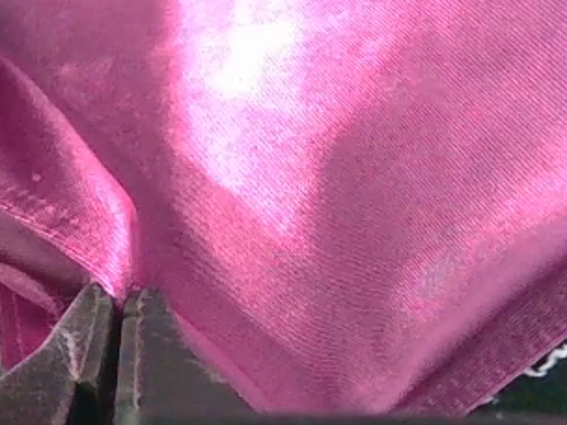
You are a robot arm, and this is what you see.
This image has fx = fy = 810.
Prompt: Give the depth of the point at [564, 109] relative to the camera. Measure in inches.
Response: 5.7

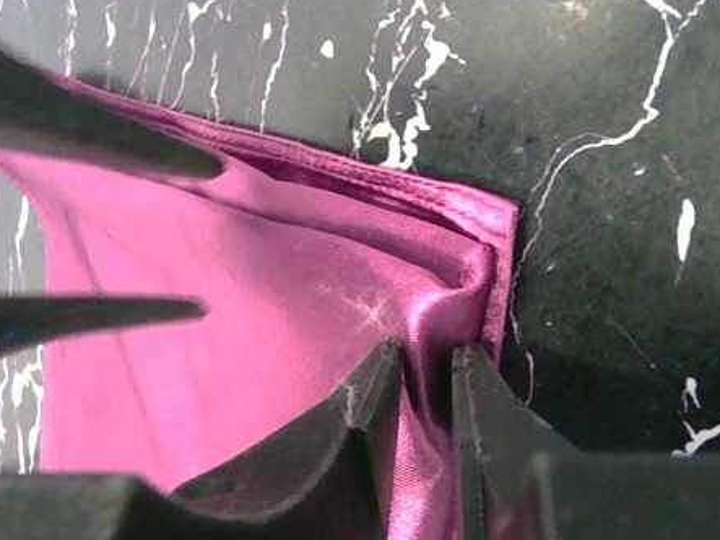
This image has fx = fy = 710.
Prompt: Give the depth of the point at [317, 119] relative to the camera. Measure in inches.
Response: 7.3

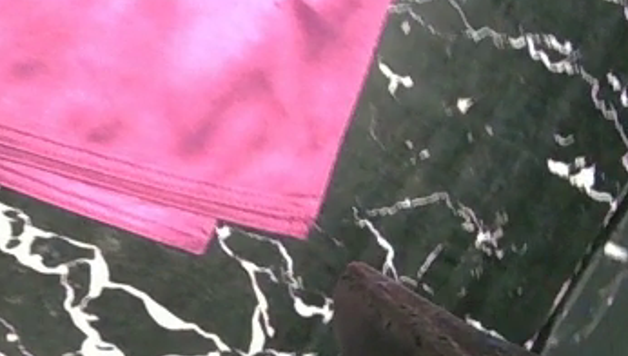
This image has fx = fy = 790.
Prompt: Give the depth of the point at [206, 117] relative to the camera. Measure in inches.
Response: 11.6

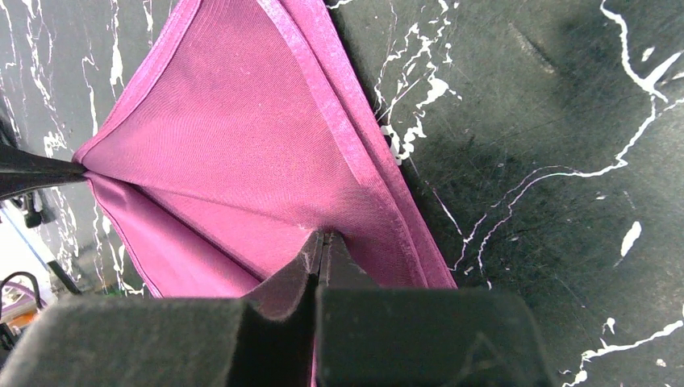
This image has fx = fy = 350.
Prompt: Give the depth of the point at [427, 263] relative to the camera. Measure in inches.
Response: 5.0

